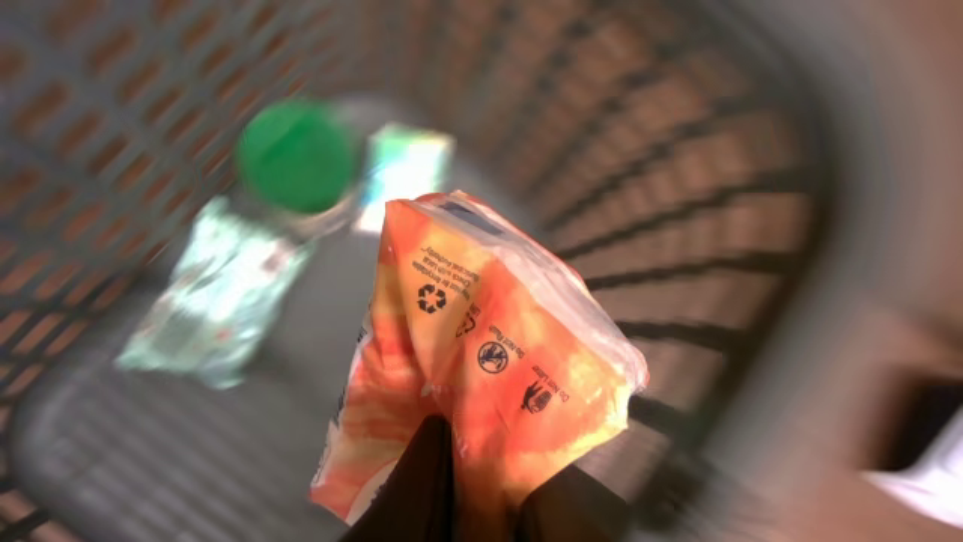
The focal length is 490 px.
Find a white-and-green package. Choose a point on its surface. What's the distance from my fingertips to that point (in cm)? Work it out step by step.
Where the fingertips would meet: at (478, 445), depth ~ 9.5 cm
White-and-green package: at (202, 330), depth ~ 31.7 cm
Ahead = object depth - fingertip depth = 31.7 - 9.5 = 22.2 cm
Right of the fingertips ~ -18.2 cm
Down from the fingertips ~ 0.4 cm
Total distance = sqrt(ahead**2 + right**2 + down**2) = sqrt(22.2**2 + (-18.2)**2 + 0.4**2) = 28.7 cm
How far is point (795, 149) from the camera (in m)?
0.180
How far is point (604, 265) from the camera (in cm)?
31.1
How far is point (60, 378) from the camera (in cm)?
31.8
